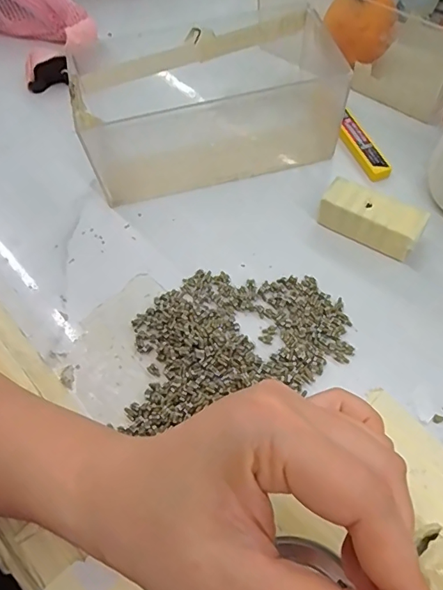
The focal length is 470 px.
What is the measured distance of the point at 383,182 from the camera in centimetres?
34.6

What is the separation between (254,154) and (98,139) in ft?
0.411

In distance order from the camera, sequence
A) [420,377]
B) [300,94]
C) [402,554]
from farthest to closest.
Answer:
[300,94]
[420,377]
[402,554]

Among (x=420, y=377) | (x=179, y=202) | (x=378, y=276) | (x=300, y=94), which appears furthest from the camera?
(x=300, y=94)

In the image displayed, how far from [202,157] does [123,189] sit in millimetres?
66

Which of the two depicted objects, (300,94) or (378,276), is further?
(300,94)

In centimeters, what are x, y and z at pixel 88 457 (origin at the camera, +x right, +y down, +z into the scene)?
(-5.0, 6.1, 17.6)

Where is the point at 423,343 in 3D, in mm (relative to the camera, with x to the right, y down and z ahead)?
(121, 29, 279)

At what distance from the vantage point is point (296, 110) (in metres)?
0.386

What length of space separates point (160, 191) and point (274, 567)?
274 millimetres

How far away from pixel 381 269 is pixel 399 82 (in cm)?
16.3

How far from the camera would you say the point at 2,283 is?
321 millimetres

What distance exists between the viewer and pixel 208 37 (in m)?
0.340

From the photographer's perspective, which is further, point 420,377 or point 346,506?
point 420,377

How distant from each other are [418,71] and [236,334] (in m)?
0.246

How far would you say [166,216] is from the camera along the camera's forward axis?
339 mm

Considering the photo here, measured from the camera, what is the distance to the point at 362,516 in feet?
0.434

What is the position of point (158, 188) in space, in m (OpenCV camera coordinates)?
(-0.048, -0.080, 0.355)

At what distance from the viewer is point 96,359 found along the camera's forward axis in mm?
287

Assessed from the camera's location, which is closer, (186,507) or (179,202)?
(186,507)

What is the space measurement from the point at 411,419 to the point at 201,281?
0.492 feet

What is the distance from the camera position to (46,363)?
28.7cm

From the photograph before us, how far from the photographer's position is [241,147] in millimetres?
372
